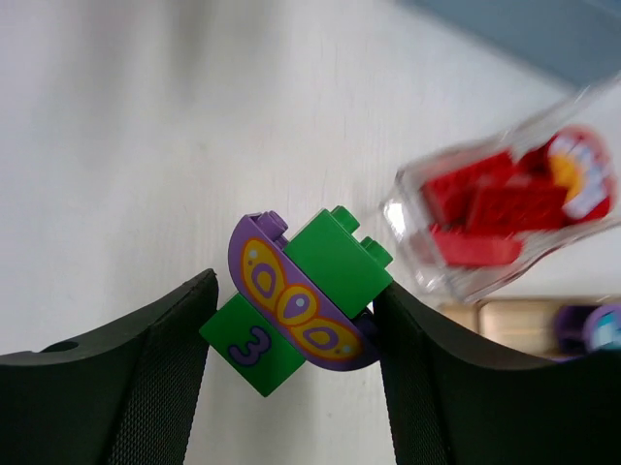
**Question:** Looking at this photo, what's the depth of the spot at pixel (147,18)? I need it in m. Leave out the unit.
**Answer:** 0.291

**Question:** Looking at this photo, what's the depth of the spot at pixel (479,63)? I need it in m. Leave out the unit.
**Answer:** 0.292

**Question:** Looking at this photo, what's the depth of the spot at pixel (470,368)? I need it in m. Leave out the unit.
**Answer:** 0.060

**Question:** Looking at this photo, what's the depth of the spot at pixel (298,377)? I need it in m. Leave out the unit.
**Answer:** 0.253

**Question:** Looking at this photo, what's the depth of the spot at pixel (370,46)? I need it in m. Leave out the unit.
**Answer:** 0.292

**Question:** Looking at this photo, what's the depth of the spot at pixel (164,235)? I need it in m. Leave out the unit.
**Answer:** 0.265

**Question:** What's the depth to the spot at pixel (539,155)? I need it in m. Leave out the unit.
**Answer:** 0.248

**Question:** Please estimate how far the spot at pixel (539,155) lies from the spot at pixel (470,368). I need it in m. Leave out the unit.
**Answer:** 0.238

